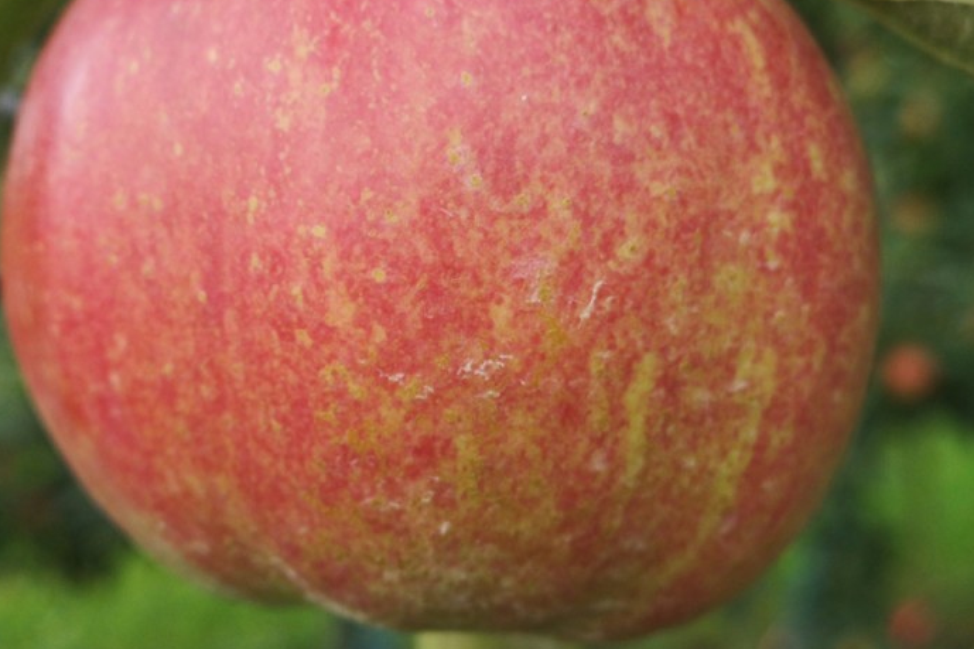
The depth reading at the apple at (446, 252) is 19.4 cm.
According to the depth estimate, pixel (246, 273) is 19.9 cm from the camera.
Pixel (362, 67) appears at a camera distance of 19.6 cm.
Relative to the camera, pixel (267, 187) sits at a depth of 19.8 cm.
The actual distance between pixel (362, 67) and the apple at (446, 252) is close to 1.8 cm.
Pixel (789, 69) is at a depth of 20.9 cm.
